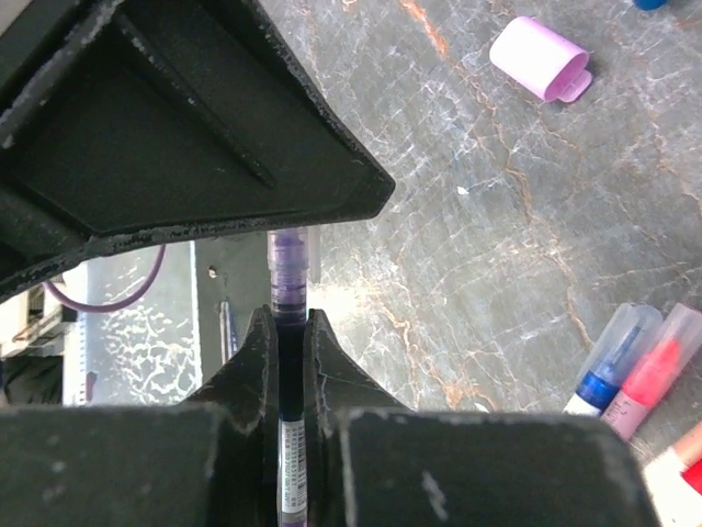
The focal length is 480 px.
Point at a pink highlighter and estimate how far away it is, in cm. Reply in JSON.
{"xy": [688, 326], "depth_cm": 16.6}
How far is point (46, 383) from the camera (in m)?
0.895
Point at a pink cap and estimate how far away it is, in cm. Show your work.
Location: (533, 54)
Edge pixels: (499, 36), (585, 88)
Apparent size = sqrt((585 - 499)^2 + (88 - 36)^2) = 100 px
True size ≈ 4.5 cm
Distance from the camera = focal length * true size / apparent size = 480 * 4.5 / 100 = 21.6 cm
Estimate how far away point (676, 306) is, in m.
0.170
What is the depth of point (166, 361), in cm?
49.4
